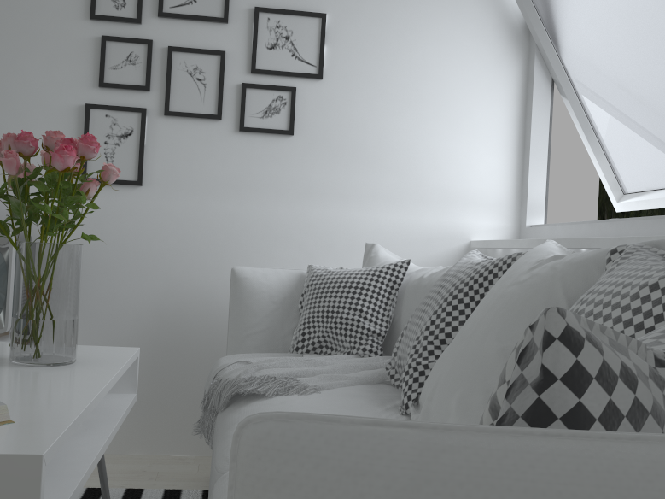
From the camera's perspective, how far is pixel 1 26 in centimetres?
291

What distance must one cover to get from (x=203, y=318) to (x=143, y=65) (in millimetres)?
1025

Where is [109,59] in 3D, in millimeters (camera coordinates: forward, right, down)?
(2953, -873, -744)

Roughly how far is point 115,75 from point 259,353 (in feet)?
4.12

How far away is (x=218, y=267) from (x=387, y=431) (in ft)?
9.01

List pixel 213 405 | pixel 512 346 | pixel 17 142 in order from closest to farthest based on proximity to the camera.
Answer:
pixel 512 346 → pixel 17 142 → pixel 213 405

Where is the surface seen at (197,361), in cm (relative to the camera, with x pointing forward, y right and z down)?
(301, -54, 45)

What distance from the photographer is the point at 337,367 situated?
86.6 inches

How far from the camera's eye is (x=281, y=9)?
303 cm

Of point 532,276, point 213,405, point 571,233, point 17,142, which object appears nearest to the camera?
point 532,276

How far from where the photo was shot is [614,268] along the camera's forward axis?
1305 millimetres

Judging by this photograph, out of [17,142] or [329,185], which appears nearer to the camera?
[17,142]

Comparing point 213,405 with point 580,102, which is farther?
point 580,102

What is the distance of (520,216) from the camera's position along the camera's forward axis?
10.5ft

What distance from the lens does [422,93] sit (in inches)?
123

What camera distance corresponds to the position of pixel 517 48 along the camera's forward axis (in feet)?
10.4

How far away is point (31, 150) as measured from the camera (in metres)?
1.90

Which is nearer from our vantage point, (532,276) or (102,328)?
(532,276)

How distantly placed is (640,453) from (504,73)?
120 inches

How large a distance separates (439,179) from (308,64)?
2.34 feet

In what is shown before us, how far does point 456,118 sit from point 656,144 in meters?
0.79

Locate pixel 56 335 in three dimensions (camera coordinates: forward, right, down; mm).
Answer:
(1888, -689, 214)

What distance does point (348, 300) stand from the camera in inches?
99.6
